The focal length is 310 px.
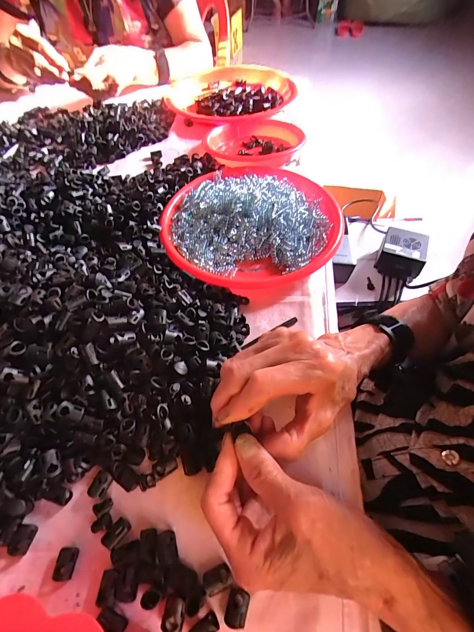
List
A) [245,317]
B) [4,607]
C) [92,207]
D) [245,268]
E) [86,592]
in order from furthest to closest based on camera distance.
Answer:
1. [92,207]
2. [245,268]
3. [245,317]
4. [86,592]
5. [4,607]

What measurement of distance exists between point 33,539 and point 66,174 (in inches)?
17.61

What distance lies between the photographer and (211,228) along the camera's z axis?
1.284 feet

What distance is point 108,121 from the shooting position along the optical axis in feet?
1.820

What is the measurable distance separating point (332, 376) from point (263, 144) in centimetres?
47.2

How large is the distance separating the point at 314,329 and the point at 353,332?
1.64 inches

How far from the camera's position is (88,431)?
0.835 feet

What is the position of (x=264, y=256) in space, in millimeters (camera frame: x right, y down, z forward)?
(34, -75, 389)

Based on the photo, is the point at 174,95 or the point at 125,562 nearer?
the point at 125,562

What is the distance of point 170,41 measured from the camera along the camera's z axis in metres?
0.793

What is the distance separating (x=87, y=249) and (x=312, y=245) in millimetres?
278

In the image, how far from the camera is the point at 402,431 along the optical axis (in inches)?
13.15

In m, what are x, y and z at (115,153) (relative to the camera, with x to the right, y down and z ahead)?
(-0.207, -0.277, 0.534)

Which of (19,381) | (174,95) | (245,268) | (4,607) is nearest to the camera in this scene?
(4,607)

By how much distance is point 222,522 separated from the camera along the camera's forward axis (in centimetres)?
19.4

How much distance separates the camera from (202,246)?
15.12 inches

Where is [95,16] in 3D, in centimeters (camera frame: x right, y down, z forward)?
(-32.2, -67.9, 71.0)

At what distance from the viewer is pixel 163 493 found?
9.81 inches

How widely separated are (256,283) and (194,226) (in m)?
0.122

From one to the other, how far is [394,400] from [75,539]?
36.5 cm

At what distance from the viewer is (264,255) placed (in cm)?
38.9

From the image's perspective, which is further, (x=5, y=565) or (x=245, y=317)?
(x=245, y=317)

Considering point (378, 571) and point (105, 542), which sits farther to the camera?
point (105, 542)
